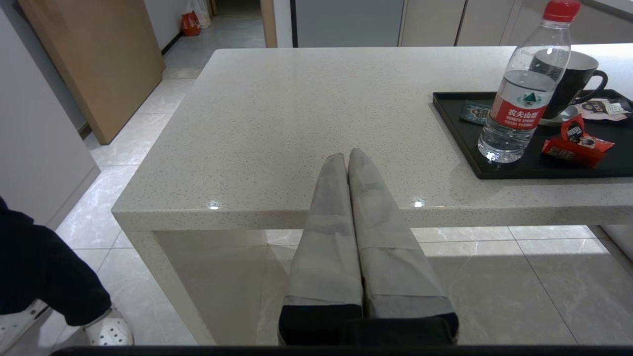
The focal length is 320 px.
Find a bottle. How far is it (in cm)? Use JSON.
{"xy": [537, 65], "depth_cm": 40.0}
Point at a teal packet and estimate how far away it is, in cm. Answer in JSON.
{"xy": [475, 111], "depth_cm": 61.1}
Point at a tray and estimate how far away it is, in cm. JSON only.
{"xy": [537, 166], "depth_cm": 49.3}
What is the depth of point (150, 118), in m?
2.60
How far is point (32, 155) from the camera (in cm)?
154.1
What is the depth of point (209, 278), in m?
0.70
